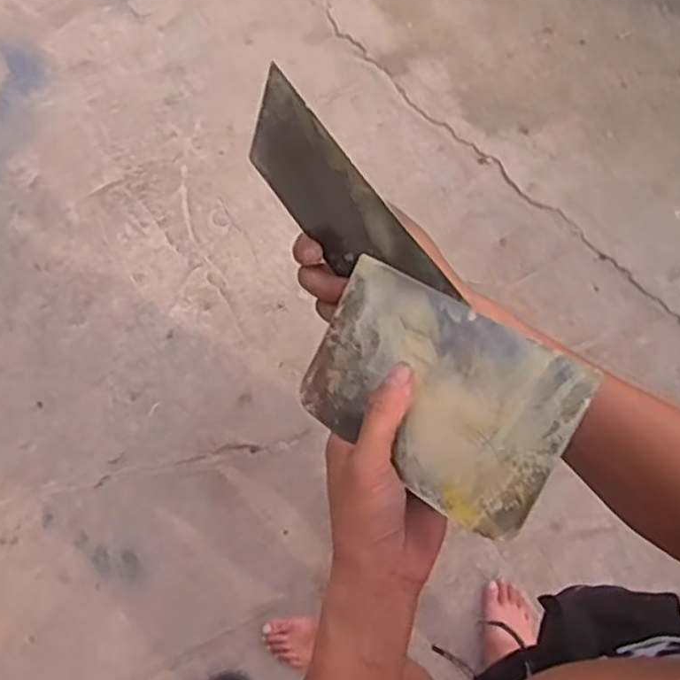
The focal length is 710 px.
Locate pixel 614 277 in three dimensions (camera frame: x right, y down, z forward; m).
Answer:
(0.666, -0.151, 1.698)

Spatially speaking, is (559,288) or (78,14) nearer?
(559,288)

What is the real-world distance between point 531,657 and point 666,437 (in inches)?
10.24

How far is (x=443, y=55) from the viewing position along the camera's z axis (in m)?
1.975

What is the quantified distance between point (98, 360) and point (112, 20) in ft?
3.374

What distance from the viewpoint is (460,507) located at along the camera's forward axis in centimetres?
37.6

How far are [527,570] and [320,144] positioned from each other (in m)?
1.216

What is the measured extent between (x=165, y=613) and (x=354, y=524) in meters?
1.150

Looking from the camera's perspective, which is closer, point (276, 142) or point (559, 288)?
point (276, 142)

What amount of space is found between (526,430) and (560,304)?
1.398 m

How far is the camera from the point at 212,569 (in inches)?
56.57

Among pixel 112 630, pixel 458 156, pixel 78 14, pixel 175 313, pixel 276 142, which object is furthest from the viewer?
pixel 78 14

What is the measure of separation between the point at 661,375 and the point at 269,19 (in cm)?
140.5

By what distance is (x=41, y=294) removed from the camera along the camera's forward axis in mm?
1710

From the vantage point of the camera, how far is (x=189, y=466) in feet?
5.000

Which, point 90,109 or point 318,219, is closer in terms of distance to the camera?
point 318,219

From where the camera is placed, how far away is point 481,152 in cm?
184.4

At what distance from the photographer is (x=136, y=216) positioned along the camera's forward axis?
1.769m

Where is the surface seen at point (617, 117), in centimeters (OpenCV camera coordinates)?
(73.5, -58.9, 186.2)

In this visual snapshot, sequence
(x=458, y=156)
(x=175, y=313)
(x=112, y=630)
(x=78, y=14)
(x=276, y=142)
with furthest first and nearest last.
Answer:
(x=78, y=14) → (x=458, y=156) → (x=175, y=313) → (x=112, y=630) → (x=276, y=142)

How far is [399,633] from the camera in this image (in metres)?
0.402

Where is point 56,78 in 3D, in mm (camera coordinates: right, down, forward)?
(-759, -700, 1934)

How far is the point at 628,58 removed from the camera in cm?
190.1
